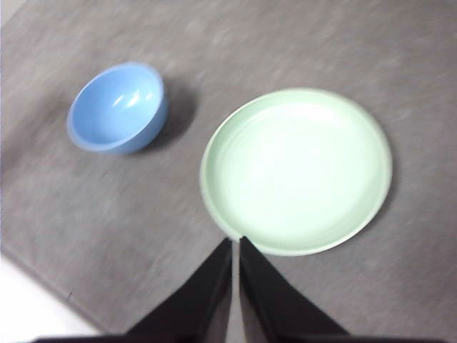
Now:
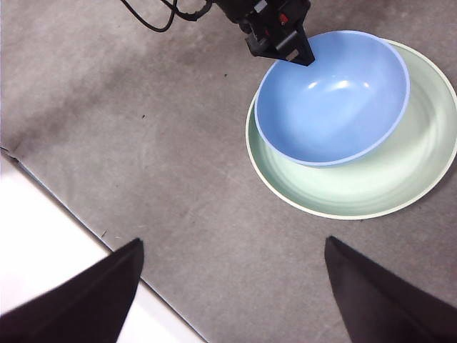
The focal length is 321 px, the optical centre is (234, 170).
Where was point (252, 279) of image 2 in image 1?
hidden
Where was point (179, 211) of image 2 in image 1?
[144, 264]
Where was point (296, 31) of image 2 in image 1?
moved
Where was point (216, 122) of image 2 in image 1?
[174, 174]
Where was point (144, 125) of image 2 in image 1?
[105, 183]
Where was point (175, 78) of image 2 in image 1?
hidden
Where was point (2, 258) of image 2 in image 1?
out of view
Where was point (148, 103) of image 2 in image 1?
[108, 161]
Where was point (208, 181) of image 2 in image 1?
[171, 231]
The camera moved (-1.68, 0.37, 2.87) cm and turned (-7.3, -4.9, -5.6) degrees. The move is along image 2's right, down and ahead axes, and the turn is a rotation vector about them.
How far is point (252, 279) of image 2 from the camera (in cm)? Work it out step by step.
Same point in image 1: hidden, so can't triangulate
Estimated depth ≈ 31.7 cm
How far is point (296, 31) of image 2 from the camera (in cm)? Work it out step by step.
Same point in image 1: it moved, so can't triangulate
Estimated depth ≈ 29.1 cm
